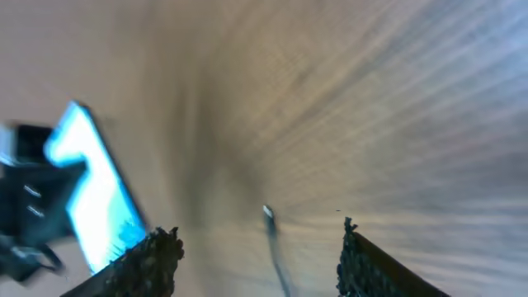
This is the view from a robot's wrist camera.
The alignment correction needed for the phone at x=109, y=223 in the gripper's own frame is 4.8 inches left and 2.8 inches down.
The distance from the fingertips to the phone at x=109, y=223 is 6.7 inches.
